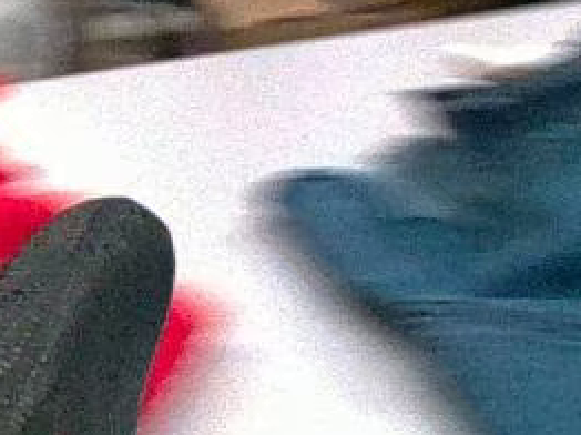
What's the distance from my viewpoint to the surface at x=1, y=302? 3.0 inches
depth of the surface at x=539, y=107 16.2 inches
distance from camera to the surface at x=311, y=211? 16.5 inches
Does the gap between the lens and the surface at x=298, y=307 exceed 27 inches? nope
Report the depth value at the surface at x=340, y=243. 15.7 inches
Does the surface at x=391, y=336 lie beyond 6 inches of the camera? yep
